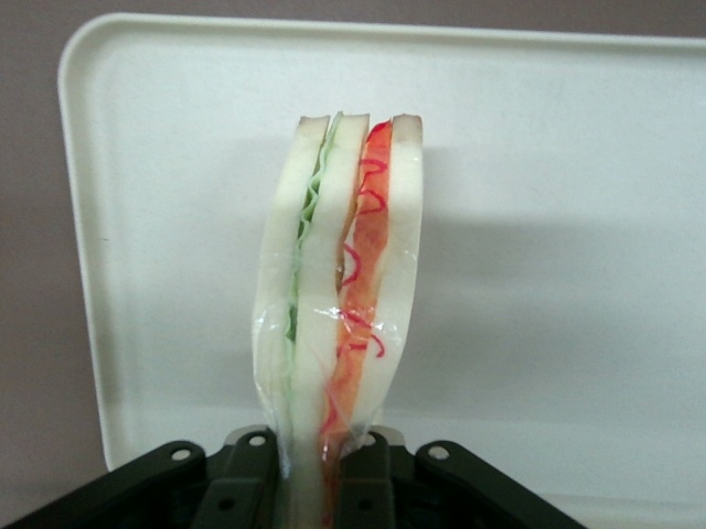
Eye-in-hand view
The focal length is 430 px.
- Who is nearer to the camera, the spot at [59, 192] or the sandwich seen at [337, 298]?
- The sandwich seen at [337, 298]
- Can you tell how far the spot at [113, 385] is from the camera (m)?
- 0.24 meters
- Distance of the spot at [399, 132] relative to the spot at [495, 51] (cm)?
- 10 centimeters
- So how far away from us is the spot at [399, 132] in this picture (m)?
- 0.13 meters
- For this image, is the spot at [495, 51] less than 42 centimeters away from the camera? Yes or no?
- Yes
